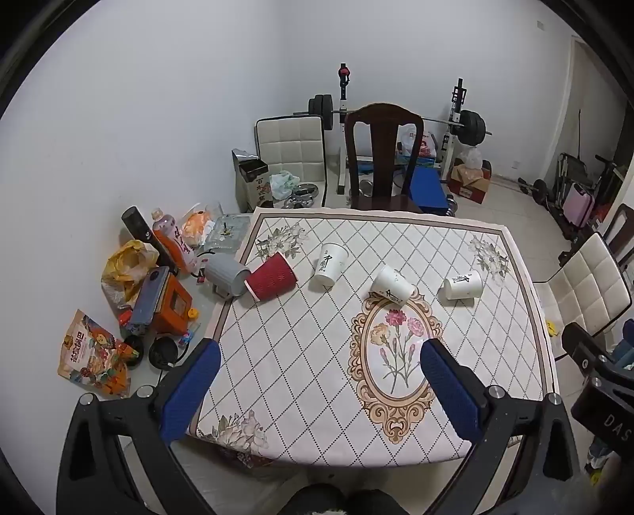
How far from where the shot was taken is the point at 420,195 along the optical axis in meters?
1.626

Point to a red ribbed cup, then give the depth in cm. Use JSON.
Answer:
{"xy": [272, 280], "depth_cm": 55.3}

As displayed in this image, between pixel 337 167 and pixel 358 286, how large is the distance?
2.042m

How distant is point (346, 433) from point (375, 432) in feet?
0.184

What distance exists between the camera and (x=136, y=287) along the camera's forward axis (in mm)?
495

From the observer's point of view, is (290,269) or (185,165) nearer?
(290,269)

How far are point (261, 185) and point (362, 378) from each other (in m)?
1.020

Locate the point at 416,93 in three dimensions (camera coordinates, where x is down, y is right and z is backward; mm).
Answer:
(-1602, 898, -1663)

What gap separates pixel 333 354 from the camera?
0.495m

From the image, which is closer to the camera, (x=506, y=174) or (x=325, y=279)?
(x=325, y=279)

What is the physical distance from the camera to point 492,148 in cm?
190.6

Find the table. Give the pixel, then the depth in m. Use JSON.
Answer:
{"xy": [301, 396], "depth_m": 0.441}

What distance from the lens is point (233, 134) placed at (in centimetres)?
103.5

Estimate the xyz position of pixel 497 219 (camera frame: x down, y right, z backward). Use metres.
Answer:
(-0.457, 1.671, -1.780)

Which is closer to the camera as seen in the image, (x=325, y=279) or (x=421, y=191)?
(x=325, y=279)

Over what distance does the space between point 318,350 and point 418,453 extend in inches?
12.32

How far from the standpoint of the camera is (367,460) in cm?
34.7

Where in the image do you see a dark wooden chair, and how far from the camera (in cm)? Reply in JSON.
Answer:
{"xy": [380, 159], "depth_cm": 119.0}

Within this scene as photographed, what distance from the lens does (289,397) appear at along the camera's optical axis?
0.441m

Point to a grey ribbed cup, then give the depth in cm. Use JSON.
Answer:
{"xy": [226, 274], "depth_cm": 55.2}

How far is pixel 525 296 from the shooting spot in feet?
1.705
